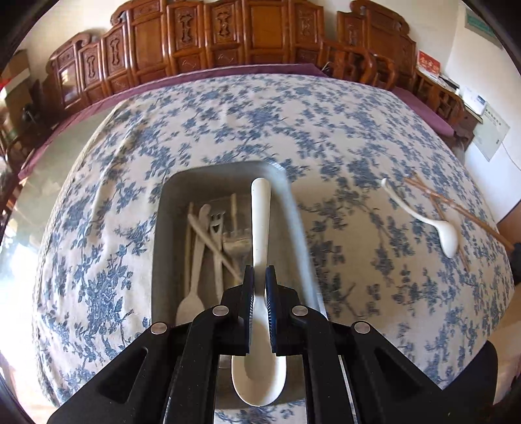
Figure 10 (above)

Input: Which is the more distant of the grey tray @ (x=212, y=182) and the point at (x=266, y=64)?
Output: the point at (x=266, y=64)
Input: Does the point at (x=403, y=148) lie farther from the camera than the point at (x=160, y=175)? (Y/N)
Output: Y
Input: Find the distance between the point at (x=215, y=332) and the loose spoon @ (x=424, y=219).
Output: 301 millimetres
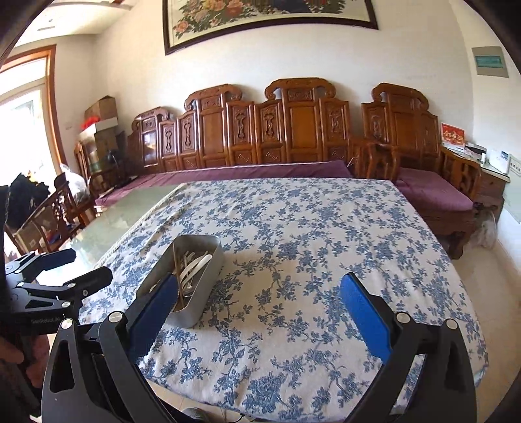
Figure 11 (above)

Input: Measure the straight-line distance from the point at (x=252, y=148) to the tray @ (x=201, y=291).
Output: 1302 millimetres
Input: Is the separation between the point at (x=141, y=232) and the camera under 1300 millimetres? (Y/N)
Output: Y
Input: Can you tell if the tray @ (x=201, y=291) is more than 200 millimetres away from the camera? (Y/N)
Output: Y
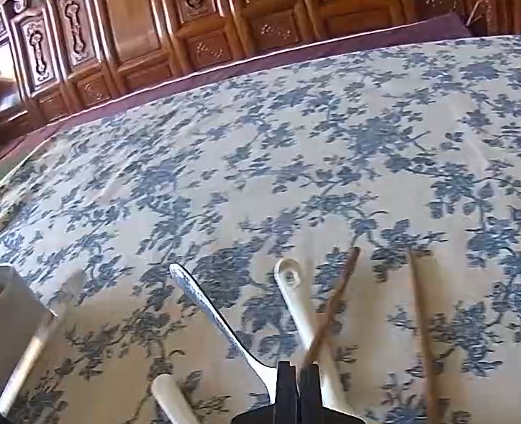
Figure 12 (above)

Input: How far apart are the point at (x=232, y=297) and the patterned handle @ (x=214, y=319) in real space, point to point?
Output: 20 millimetres
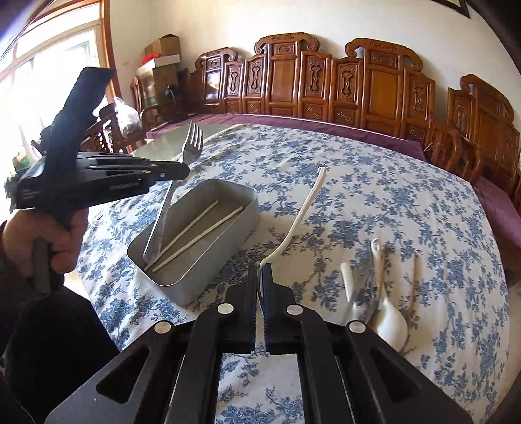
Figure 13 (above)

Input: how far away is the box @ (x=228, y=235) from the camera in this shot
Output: 267 millimetres
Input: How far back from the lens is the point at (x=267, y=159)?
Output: 519 millimetres
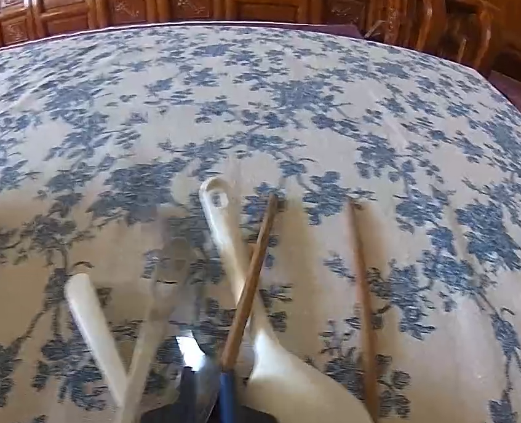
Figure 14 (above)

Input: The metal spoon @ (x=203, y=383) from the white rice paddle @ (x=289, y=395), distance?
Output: 31 millimetres
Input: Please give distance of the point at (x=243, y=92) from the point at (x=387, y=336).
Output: 264 millimetres
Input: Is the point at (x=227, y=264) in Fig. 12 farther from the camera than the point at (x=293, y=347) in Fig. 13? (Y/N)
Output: Y
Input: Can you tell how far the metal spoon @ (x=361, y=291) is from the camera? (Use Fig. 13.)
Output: 230 millimetres
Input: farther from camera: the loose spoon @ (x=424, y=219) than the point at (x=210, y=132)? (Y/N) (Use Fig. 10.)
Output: N
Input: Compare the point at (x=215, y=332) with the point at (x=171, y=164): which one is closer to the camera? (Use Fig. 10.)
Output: the point at (x=215, y=332)
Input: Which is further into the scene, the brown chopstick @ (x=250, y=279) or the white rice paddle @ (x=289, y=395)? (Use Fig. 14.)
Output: the brown chopstick
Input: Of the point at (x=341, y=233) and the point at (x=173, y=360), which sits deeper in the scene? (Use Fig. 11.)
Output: the point at (x=341, y=233)
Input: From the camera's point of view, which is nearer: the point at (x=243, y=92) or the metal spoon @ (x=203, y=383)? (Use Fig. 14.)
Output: the metal spoon @ (x=203, y=383)
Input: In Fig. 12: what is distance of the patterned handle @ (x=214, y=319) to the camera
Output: 263 millimetres
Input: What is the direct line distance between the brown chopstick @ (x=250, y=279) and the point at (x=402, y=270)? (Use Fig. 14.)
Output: 82 millimetres
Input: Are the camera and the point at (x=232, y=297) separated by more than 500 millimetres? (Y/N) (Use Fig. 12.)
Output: N
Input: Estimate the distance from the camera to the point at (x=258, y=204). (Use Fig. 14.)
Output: 221 millimetres
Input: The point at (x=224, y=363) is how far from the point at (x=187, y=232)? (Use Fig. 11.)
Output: 410 millimetres
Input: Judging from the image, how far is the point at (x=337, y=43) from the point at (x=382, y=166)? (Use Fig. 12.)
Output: 905 millimetres
